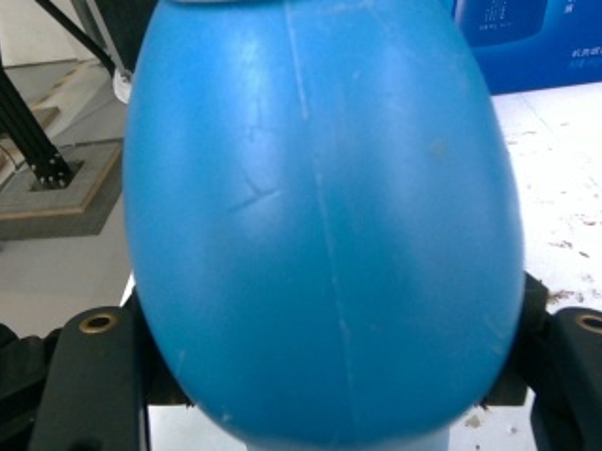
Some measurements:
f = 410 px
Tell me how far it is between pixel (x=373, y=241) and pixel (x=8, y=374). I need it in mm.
387 millimeters
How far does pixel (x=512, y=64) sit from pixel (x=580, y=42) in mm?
47 millimeters
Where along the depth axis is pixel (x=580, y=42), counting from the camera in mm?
319 millimeters
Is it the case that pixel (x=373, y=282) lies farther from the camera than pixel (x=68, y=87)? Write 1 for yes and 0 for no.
0
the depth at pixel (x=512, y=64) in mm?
332 millimeters
